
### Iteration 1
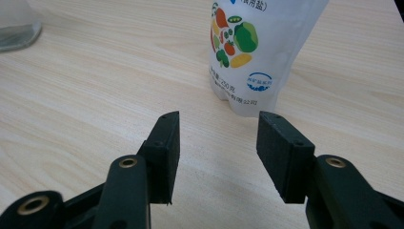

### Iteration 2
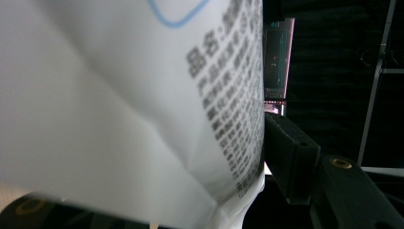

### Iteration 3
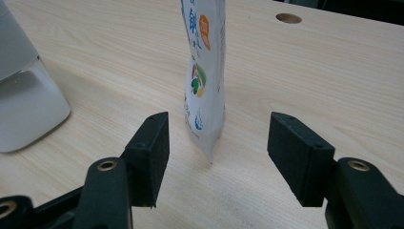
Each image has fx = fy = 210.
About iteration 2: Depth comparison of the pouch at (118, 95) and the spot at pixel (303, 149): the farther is the spot at pixel (303, 149).
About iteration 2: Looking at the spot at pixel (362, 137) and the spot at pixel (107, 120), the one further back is the spot at pixel (362, 137).
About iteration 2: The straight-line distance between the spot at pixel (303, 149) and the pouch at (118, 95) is 6.4 cm.
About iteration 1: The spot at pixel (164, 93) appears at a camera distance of 20.5 cm.
